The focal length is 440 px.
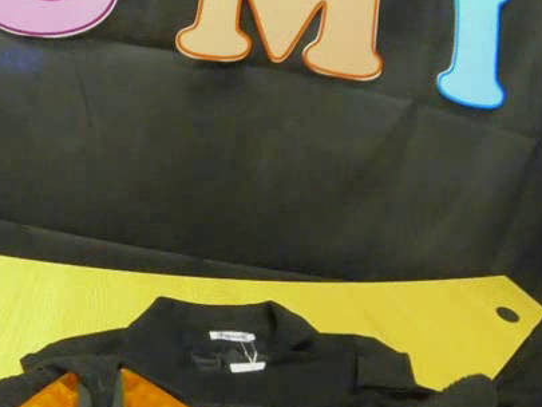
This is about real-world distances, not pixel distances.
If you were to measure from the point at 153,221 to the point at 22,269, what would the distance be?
0.237m

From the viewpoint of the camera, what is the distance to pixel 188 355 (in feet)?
1.375

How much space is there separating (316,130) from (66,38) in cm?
41.7

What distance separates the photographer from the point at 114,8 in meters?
0.538

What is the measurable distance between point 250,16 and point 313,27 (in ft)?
0.332

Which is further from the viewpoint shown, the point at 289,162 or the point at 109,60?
the point at 289,162

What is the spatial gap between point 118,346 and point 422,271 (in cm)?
59.3

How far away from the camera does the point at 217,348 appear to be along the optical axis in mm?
444

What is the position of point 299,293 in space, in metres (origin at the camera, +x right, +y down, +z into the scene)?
(0.049, 0.150, 0.625)

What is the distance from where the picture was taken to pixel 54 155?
57.9cm

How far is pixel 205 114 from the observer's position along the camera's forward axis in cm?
61.5

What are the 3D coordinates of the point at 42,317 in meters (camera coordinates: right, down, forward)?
(-0.229, 0.143, 0.383)

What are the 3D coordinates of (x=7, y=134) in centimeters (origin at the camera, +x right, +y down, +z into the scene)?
(-39.8, -12.1, 54.8)

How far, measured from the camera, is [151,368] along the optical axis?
377 millimetres

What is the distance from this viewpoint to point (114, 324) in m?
0.421

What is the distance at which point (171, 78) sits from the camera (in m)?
0.588

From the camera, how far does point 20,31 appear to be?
20.09 inches

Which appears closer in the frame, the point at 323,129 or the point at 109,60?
the point at 109,60

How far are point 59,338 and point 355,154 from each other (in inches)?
20.57

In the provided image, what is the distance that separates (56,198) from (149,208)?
5.87 inches
